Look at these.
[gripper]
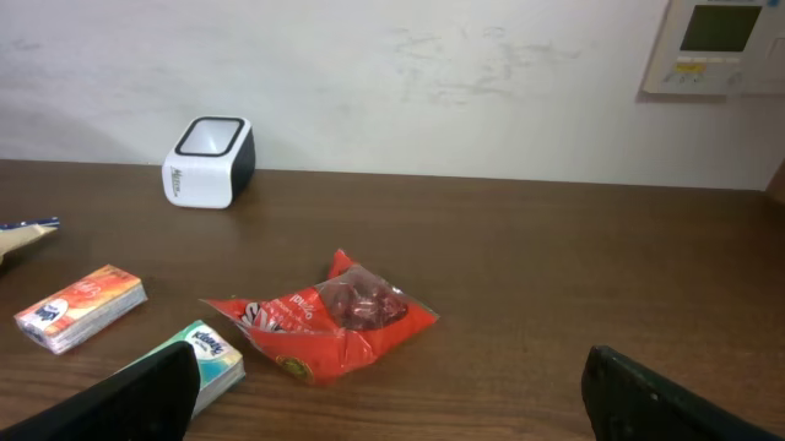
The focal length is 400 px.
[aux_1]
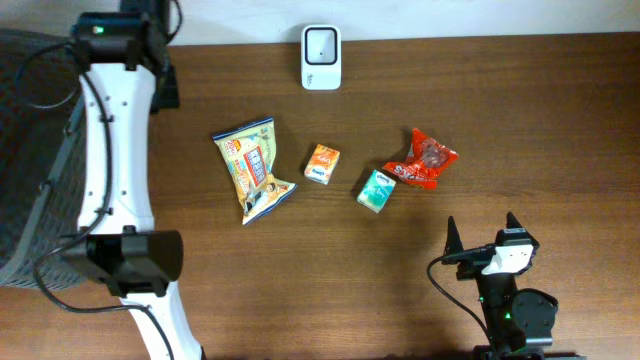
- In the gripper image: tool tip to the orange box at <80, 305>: 33 cm
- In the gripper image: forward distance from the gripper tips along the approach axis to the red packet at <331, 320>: 17 cm
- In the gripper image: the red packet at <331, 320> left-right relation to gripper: left
